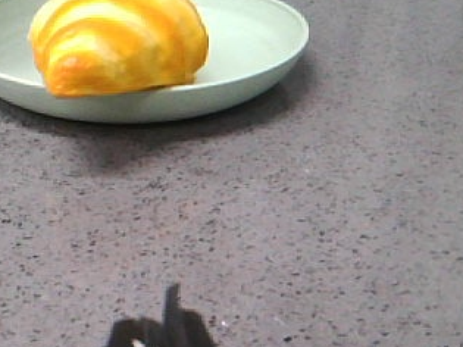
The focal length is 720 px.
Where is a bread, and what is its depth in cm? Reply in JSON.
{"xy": [118, 34], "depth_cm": 29.7}
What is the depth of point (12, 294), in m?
0.241
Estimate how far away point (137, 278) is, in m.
0.248
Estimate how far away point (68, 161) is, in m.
0.323
